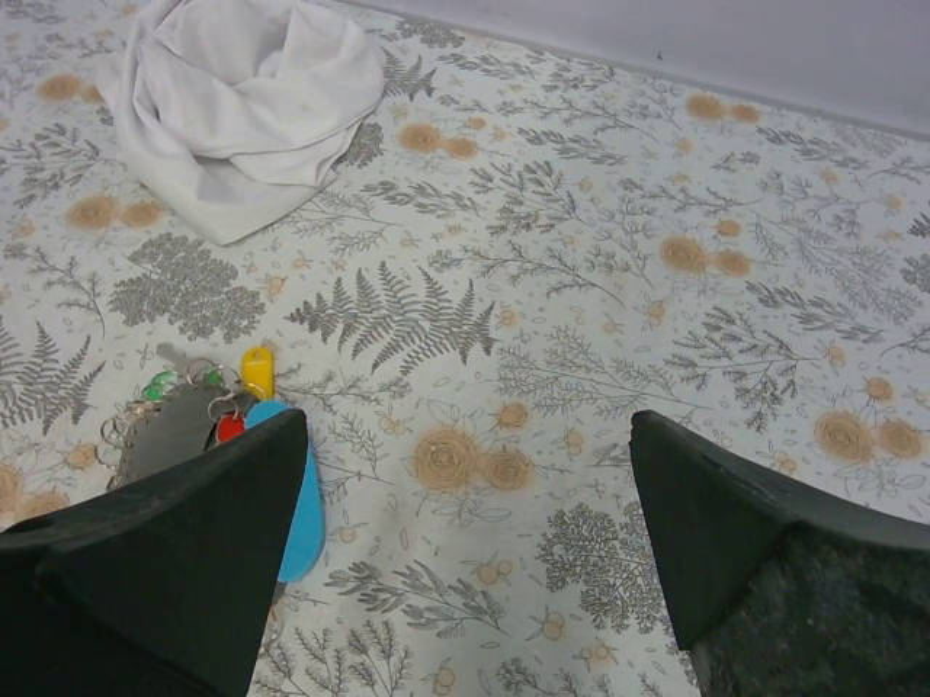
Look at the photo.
The remaining forward travel before the fingers are even with the yellow key at pixel column 256, row 362 is 0.170 m.
Taken left-right from the claw, the yellow key at pixel column 256, row 362 is located 0.150 m to the left.
